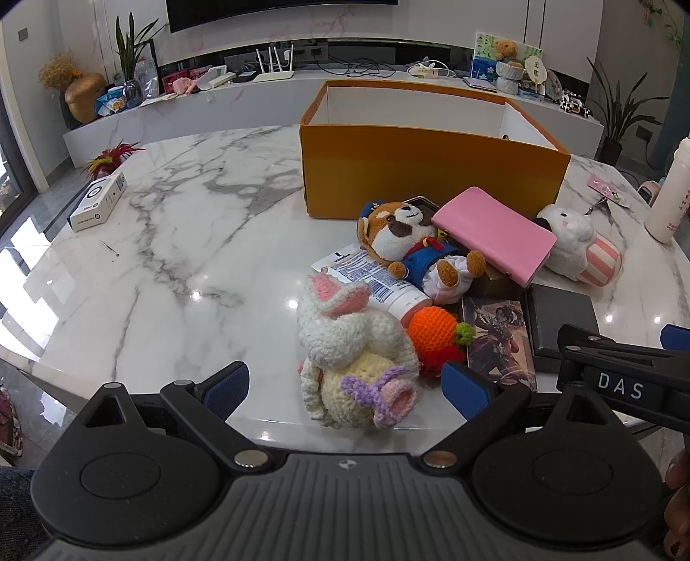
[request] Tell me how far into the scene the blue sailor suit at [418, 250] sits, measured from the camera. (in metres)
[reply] Approx. 0.27 metres.
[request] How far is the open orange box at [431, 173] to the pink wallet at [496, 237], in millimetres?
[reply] Approx. 111 millimetres.
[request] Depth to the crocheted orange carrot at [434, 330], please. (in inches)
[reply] Approx. 9 inches.
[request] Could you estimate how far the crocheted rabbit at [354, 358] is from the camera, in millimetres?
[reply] Approx. 174 millimetres.
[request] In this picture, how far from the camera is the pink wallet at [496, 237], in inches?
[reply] Approx. 10 inches.
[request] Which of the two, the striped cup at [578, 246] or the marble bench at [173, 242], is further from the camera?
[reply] The marble bench.
